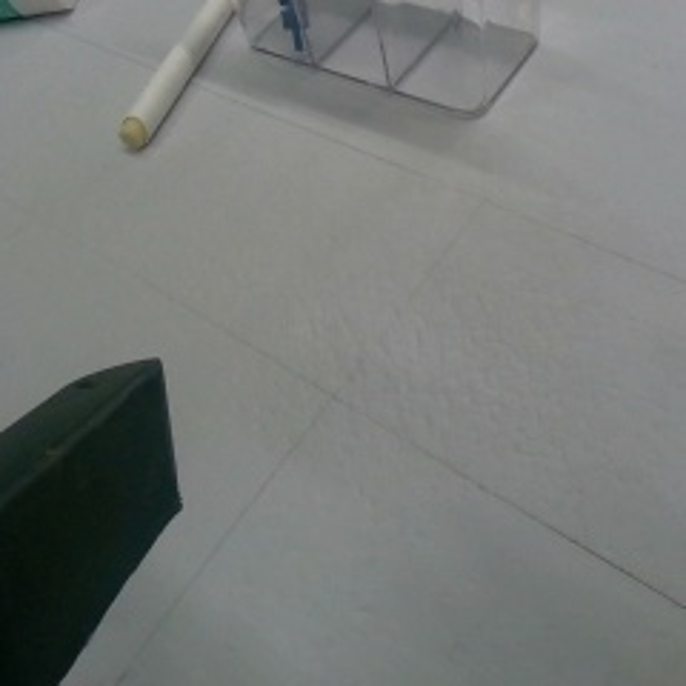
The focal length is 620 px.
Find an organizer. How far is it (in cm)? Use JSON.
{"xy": [441, 50], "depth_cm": 27.6}
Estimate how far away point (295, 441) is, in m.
0.19
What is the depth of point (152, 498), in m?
0.08
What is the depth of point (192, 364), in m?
0.21
